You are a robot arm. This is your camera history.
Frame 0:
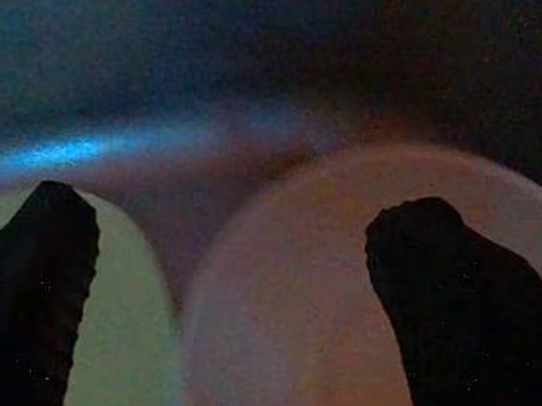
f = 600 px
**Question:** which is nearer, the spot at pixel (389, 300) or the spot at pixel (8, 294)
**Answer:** That would be the spot at pixel (8, 294).

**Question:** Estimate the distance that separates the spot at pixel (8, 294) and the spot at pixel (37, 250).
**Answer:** ~1.0 centimetres

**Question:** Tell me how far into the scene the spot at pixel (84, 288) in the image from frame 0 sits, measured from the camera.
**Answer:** Somewhere near 9.1 centimetres.

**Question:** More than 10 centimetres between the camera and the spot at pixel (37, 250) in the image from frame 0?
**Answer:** nope

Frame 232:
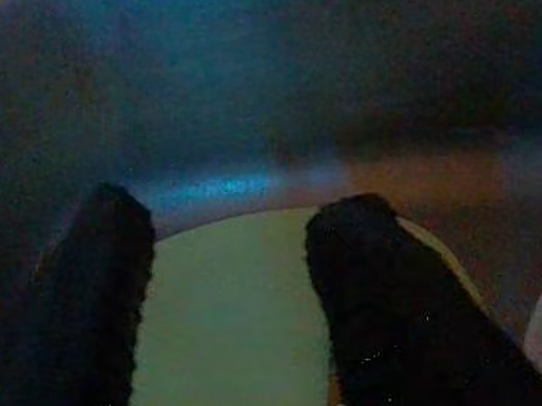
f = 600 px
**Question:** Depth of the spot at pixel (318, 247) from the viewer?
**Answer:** It's about 9.7 centimetres away.

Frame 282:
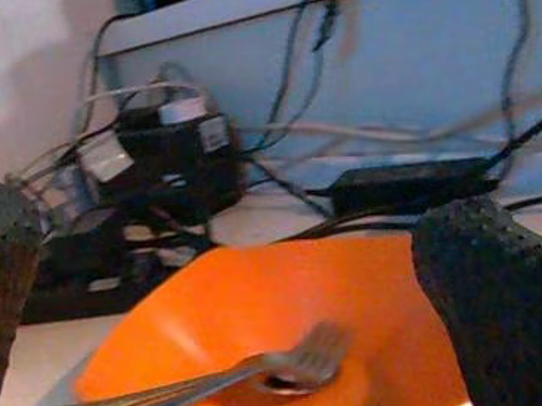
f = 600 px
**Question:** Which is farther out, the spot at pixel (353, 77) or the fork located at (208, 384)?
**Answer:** The spot at pixel (353, 77) is farther.

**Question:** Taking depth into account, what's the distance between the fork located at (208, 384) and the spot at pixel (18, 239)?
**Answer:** Around 18.0 centimetres, point to point.

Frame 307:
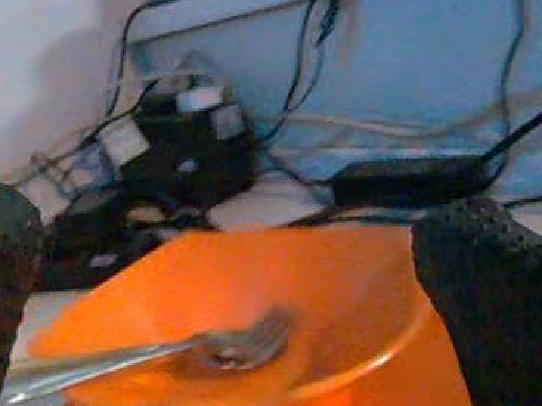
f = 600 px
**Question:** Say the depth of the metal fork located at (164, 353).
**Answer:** 28.4 centimetres from the camera.

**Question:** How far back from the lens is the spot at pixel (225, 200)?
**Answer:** About 66.9 centimetres from the camera.

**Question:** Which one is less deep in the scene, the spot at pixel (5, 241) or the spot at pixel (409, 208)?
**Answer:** Closer: the spot at pixel (5, 241)

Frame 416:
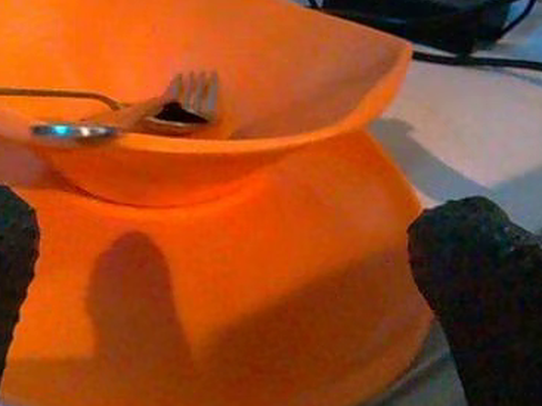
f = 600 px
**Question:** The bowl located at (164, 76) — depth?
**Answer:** Maybe 29.2 centimetres.

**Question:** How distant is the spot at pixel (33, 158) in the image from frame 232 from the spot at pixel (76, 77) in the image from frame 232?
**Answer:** They're about 5.1 centimetres apart.

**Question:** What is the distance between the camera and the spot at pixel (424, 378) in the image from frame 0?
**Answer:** 8.1 centimetres, roughly.

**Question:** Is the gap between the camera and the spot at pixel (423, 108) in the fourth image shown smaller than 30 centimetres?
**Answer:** nope

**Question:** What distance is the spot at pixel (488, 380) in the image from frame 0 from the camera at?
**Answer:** Around 7.0 centimetres.

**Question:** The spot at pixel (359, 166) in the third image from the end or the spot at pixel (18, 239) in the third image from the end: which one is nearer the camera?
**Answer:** Should be the spot at pixel (18, 239) in the third image from the end.

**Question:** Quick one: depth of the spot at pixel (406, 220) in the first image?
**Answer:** 9.0 centimetres or so.

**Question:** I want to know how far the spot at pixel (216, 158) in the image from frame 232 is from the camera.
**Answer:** I'd estimate 34.4 centimetres.

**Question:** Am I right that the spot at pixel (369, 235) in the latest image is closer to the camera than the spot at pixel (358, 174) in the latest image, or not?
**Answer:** yep

